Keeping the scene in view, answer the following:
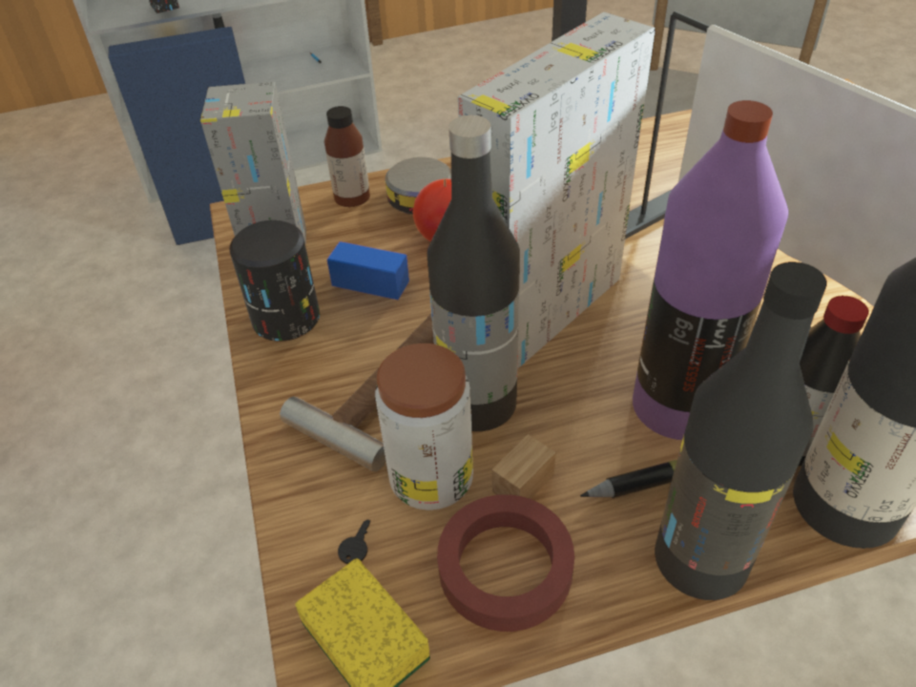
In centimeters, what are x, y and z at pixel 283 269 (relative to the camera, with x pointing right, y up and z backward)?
(-17.0, 7.2, -78.7)

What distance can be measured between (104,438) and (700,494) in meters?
1.763

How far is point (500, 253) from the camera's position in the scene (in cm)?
62.6

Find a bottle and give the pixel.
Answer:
[741,446]

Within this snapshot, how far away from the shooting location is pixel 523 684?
151.7 centimetres

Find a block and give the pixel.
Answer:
(368, 270)

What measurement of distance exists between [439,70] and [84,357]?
1828 millimetres

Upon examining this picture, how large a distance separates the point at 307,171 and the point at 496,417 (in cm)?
219.5

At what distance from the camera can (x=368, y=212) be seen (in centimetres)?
101.2

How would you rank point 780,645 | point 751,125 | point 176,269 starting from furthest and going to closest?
1. point 176,269
2. point 780,645
3. point 751,125

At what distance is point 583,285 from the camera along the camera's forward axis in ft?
2.753

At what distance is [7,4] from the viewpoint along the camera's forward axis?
9.495ft

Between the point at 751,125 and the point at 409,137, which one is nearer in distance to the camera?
the point at 751,125

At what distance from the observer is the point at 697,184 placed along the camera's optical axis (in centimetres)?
58.5

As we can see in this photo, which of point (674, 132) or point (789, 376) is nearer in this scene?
point (789, 376)

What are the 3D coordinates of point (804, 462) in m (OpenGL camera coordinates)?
(0.292, -0.100, -0.677)

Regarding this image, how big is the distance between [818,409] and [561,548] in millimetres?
242

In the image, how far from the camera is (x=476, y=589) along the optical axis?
62.2 cm

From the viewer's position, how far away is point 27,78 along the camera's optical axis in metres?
3.083
